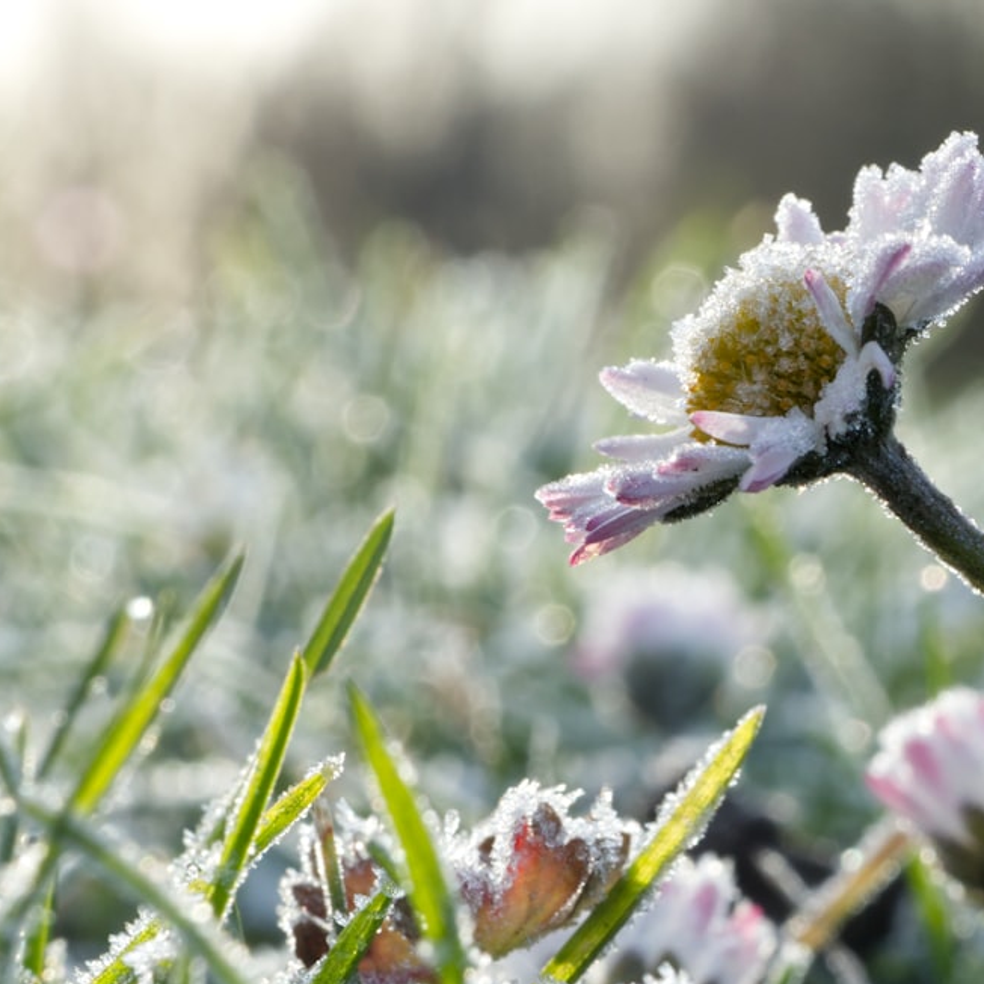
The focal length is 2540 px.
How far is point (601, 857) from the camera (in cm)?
9.7
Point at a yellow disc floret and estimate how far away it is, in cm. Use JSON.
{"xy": [758, 349], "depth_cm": 10.1}
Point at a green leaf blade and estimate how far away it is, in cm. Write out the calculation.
Pixel: (658, 850)
Edge pixels: (559, 980), (761, 708)
Span in pixels = sqrt((761 - 559)^2 + (980 - 708)^2) = 339 px
Actual span: about 1.3 cm
Depth = focal length * actual span / span in pixels = 2540 * 1.3 / 339 = 9.7 cm
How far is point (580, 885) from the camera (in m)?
0.096
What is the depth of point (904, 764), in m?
0.126
